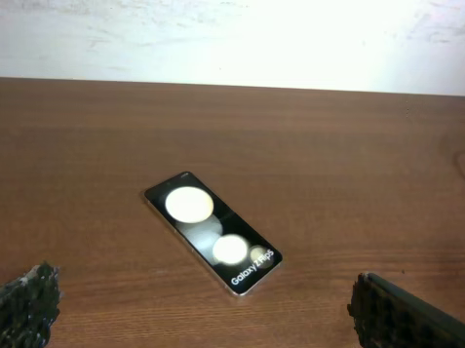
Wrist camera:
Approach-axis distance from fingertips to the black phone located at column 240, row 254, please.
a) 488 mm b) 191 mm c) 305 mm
b
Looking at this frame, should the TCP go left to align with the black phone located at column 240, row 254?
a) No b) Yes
a
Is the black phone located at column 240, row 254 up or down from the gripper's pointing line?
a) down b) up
a
